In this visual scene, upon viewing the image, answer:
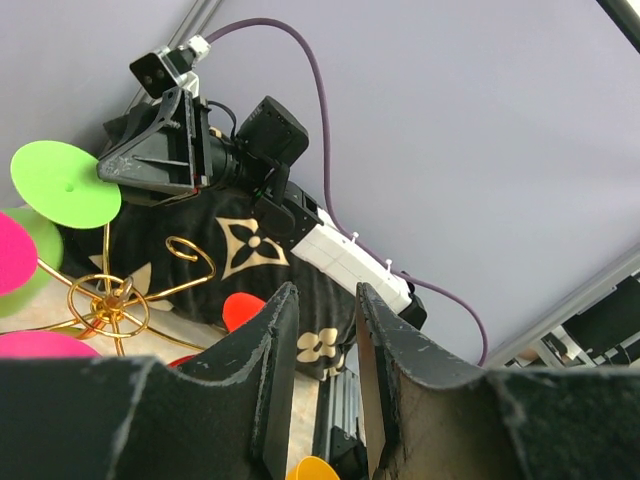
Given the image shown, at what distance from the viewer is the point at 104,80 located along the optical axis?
0.661 metres

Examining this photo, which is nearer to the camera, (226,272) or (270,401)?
(270,401)

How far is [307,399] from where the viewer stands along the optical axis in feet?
2.839

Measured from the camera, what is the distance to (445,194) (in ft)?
2.798

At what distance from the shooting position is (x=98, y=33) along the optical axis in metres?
0.565

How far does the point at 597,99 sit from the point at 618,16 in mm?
139

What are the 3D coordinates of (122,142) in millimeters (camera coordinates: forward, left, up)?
(344, 180, 87)

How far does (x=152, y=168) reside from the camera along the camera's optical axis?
337mm

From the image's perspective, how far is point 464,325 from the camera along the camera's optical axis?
3.229 feet

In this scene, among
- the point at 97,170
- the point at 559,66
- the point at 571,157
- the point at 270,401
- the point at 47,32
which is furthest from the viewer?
the point at 571,157

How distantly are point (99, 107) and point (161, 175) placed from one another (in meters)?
0.493

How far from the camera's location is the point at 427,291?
3.124ft

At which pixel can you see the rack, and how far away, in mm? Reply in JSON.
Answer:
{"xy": [117, 300], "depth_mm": 272}

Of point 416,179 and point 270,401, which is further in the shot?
point 416,179

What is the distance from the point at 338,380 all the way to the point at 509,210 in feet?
1.903

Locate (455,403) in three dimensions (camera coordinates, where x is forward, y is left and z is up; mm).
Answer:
(42, -14, -17)

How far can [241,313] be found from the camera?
1.128 ft

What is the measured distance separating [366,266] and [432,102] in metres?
0.440
